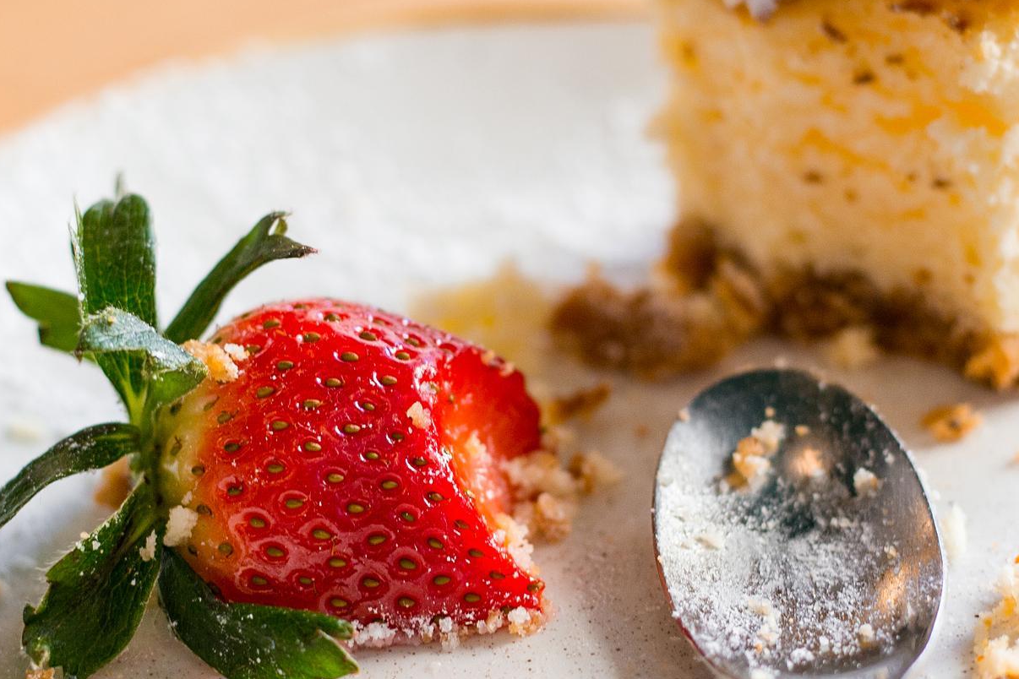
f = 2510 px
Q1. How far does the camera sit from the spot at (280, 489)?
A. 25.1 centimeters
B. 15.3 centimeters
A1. A

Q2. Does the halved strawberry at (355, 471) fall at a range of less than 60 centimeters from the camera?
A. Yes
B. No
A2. A

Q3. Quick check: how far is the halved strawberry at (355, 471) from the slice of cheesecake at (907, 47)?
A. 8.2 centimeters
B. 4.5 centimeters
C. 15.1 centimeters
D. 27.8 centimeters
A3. A

